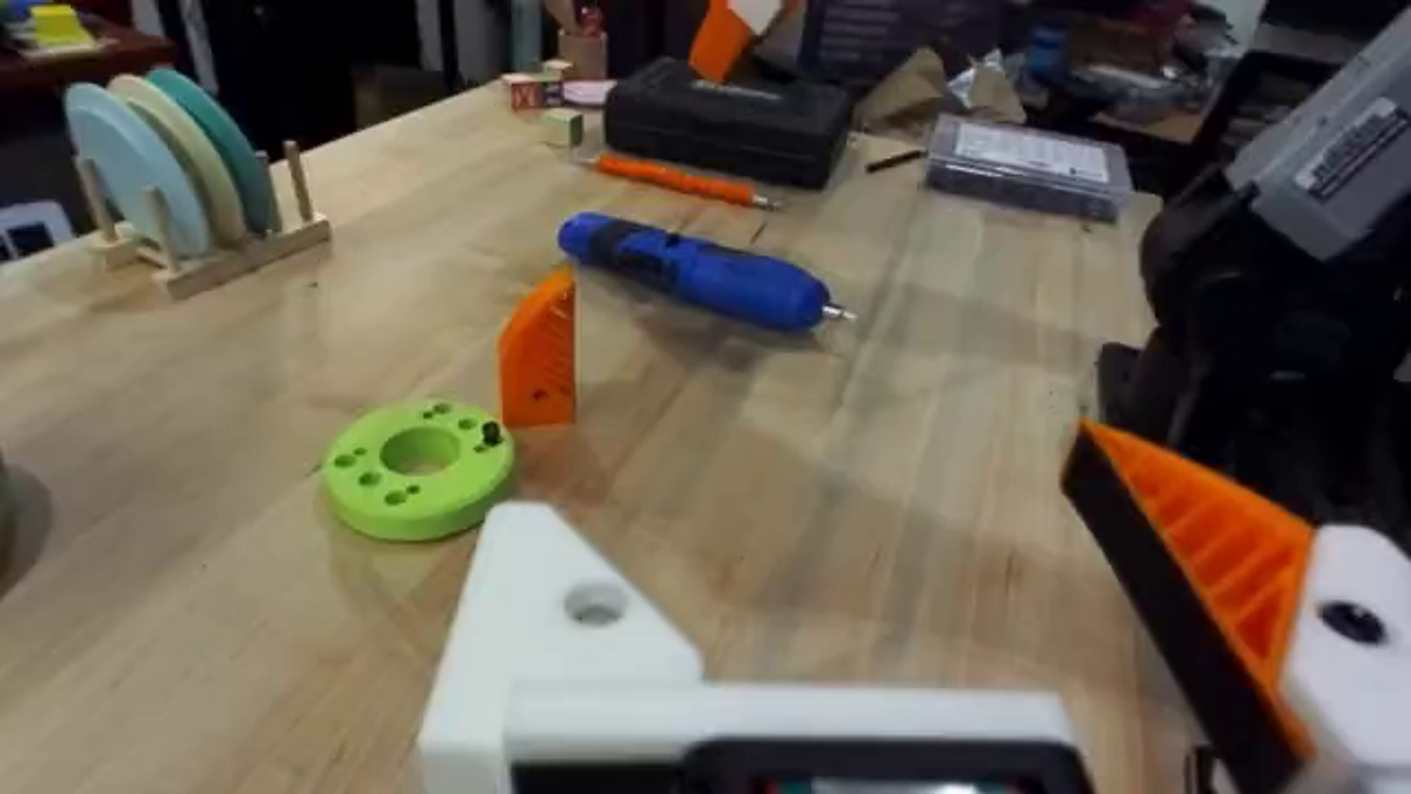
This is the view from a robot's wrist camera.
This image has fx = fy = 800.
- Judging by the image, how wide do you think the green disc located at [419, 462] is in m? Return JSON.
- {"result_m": 0.089}
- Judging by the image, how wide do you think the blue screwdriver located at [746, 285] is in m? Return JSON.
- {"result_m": 0.043}
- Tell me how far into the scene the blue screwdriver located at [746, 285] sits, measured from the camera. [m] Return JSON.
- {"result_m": 0.542}
